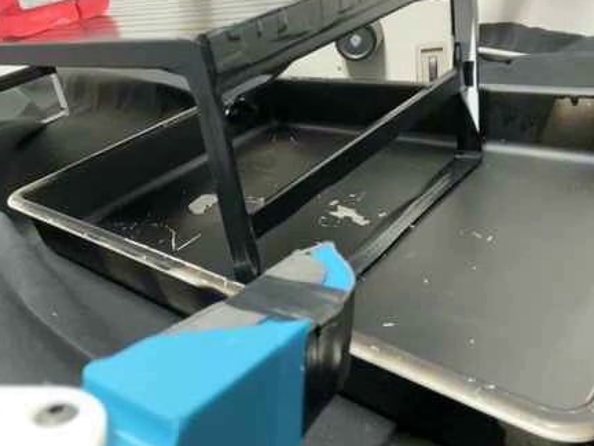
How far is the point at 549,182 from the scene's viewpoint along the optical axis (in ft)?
1.364

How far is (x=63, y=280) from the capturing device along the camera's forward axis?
39.5 centimetres

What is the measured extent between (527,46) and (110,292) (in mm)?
558

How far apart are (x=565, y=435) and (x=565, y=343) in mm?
106

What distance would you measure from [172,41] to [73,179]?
24.9cm

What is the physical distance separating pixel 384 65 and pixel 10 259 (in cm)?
39.1

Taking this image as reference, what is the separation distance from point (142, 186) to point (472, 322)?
0.298 metres

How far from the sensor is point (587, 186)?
405 mm

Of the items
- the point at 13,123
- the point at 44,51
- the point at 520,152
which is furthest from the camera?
the point at 13,123

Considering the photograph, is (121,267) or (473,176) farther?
(473,176)

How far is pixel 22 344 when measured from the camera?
331 mm

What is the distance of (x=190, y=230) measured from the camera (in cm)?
43.0

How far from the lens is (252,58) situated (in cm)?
24.8

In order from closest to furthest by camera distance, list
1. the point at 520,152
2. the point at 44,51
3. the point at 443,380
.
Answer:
the point at 443,380, the point at 44,51, the point at 520,152

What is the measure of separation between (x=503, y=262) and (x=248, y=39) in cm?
18.9

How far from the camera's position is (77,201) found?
17.95 inches

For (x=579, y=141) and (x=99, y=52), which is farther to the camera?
(x=579, y=141)

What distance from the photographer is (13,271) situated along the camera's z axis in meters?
0.375

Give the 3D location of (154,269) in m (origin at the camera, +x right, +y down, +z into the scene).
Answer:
(-0.074, 0.024, 0.317)

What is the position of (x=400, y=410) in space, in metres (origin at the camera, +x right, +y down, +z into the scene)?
(0.039, 0.071, 0.243)

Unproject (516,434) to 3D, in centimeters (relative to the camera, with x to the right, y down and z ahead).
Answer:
(6.7, 6.5, 20.3)

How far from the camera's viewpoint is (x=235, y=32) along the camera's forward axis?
0.785 ft

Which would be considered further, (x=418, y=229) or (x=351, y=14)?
(x=418, y=229)
